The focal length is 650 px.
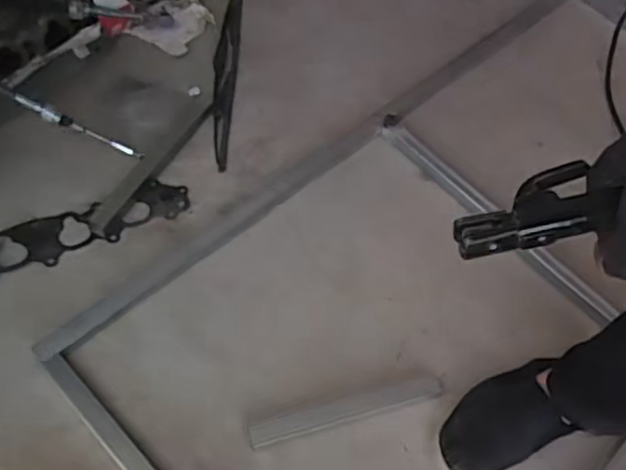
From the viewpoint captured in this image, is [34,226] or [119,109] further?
[119,109]

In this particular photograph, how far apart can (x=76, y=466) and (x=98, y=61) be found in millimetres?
612

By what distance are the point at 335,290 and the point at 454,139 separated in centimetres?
33.4

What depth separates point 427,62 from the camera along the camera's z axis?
1.096m

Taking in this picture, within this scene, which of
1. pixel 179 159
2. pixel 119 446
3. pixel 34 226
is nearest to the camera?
pixel 119 446

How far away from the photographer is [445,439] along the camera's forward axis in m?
0.757

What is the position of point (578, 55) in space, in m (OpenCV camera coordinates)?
(0.475, -0.319, 1.153)

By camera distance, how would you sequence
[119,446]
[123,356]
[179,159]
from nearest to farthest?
[119,446]
[123,356]
[179,159]

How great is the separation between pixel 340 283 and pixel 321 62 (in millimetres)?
425

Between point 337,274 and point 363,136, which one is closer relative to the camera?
point 337,274

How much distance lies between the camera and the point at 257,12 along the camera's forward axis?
1.161 m

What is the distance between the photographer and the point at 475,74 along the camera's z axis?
1093mm

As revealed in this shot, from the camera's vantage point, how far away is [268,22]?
115.6 cm

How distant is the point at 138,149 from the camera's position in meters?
0.967

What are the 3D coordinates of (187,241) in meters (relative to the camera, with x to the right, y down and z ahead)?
(-0.171, 0.009, 0.898)

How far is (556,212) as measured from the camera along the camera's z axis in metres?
0.465

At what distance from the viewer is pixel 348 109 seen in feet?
3.428

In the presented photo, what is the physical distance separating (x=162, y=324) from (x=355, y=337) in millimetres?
250

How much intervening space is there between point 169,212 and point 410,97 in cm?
42.5

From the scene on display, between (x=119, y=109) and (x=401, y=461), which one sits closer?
(x=401, y=461)

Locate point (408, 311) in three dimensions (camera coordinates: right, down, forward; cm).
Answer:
(13.1, 10.6, 88.0)

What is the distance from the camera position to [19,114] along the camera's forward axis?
957 mm

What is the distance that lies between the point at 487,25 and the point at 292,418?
0.790 m
